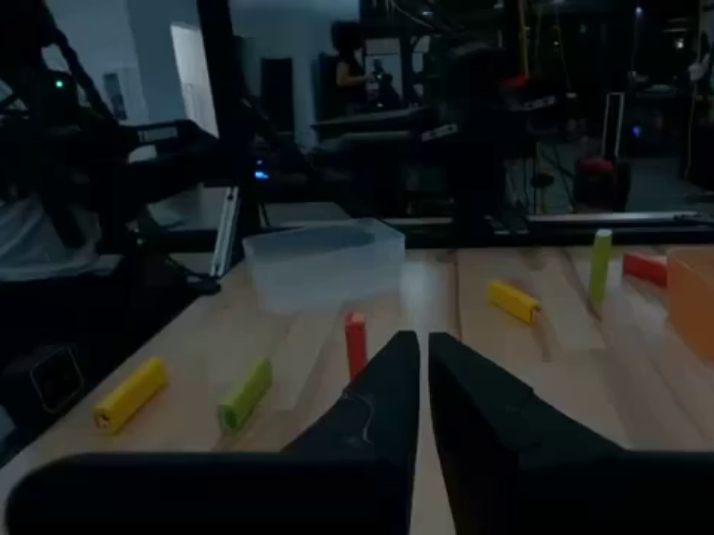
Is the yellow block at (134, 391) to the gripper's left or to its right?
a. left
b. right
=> a
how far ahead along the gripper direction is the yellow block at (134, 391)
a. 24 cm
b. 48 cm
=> a
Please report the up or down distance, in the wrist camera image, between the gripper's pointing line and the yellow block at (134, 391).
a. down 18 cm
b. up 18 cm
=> a
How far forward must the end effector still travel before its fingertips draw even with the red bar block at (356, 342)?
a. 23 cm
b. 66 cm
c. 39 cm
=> a
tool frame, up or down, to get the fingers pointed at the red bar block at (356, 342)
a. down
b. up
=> a
